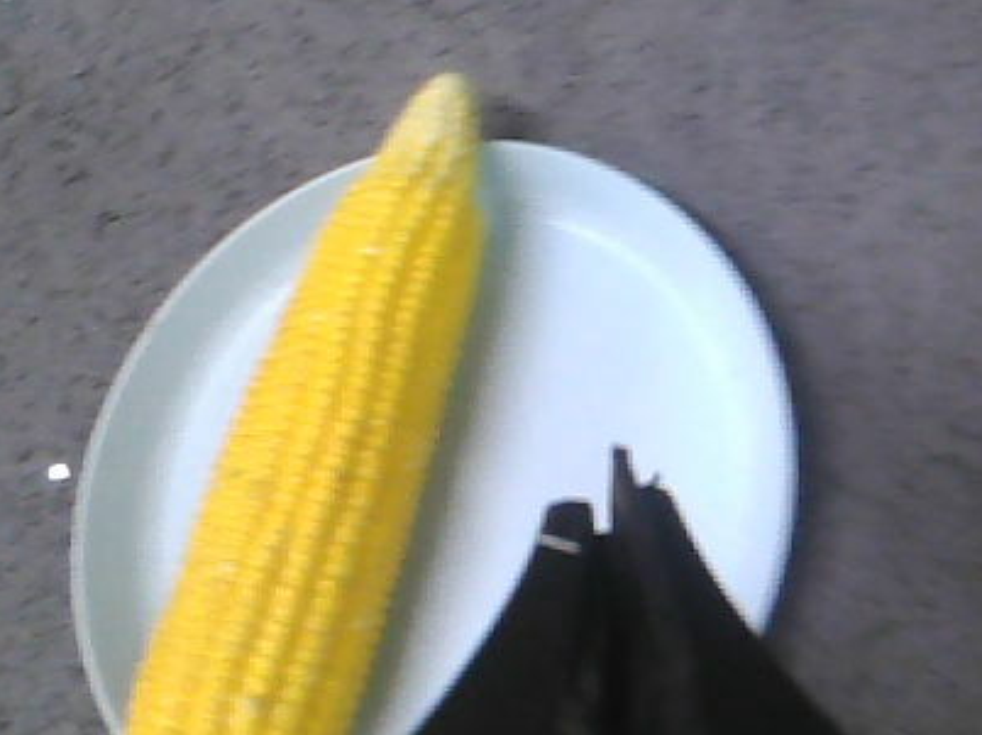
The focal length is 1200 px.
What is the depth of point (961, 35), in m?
0.329
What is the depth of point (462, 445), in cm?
31.8
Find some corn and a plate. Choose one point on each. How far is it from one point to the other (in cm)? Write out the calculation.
Corn: at (262, 653), depth ≈ 26.6 cm
Plate: at (619, 330), depth ≈ 31.4 cm
Difference in the image plane ≈ 10.4 cm
Depth difference = 31.4 − 26.6 = 4.8 cm
Distance = √(difference in the image plane² + depth difference²) = √(10.4² + 4.8²) = 11.5 cm
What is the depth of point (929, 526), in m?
0.287
